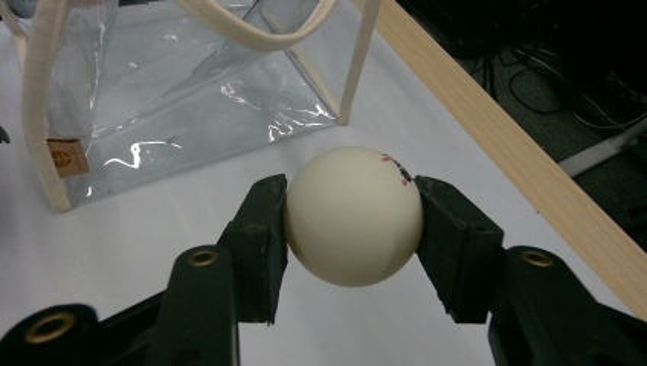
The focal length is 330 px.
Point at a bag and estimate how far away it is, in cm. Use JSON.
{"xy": [170, 84], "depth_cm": 31.9}
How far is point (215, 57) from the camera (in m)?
0.349
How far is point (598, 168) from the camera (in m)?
1.249
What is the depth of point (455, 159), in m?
0.327
